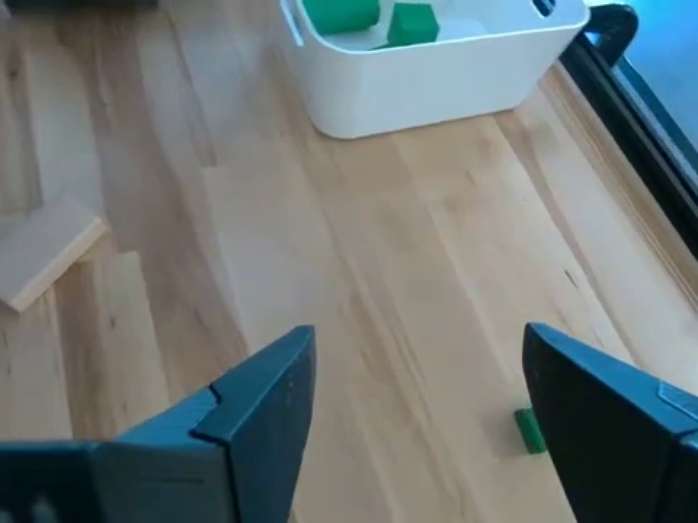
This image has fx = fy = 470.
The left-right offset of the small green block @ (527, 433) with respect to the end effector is 0.07 m to the right.
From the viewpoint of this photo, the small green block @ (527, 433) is 0.26 m away.
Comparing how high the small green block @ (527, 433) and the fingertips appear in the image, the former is lower.
